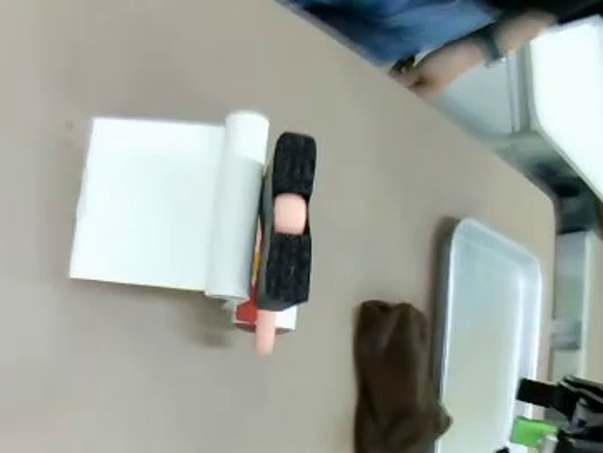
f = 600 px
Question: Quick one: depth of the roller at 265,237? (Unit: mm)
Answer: 288

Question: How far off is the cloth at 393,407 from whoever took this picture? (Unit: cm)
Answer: 54.7

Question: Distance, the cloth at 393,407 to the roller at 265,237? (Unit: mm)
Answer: 324

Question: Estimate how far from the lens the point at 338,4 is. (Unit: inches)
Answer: 26.7

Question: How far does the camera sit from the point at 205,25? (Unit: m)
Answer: 0.443

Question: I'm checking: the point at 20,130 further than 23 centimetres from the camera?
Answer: yes

